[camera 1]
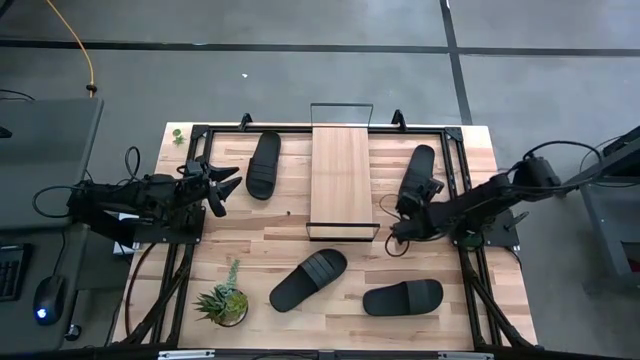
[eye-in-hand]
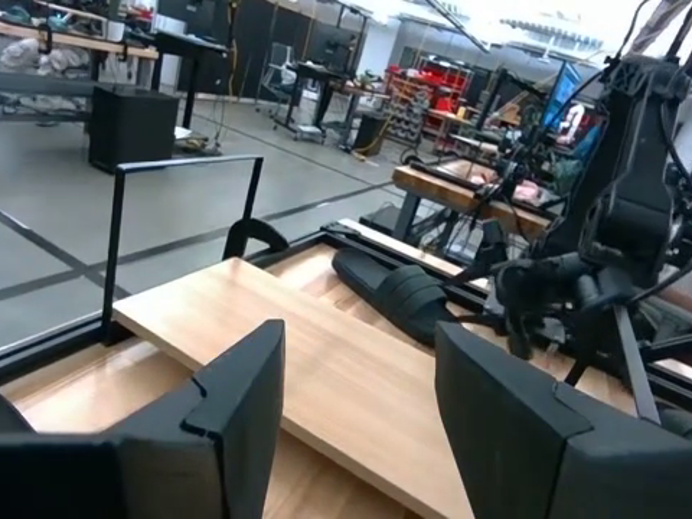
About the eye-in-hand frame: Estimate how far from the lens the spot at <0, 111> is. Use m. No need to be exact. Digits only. 3.2
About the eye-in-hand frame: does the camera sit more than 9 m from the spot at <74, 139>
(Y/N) N
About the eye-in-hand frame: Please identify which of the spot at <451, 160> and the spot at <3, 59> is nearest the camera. spot at <451, 160>
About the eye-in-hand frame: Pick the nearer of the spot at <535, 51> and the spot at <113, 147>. spot at <113, 147>
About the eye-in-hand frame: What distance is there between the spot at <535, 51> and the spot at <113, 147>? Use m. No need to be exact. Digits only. 4.3
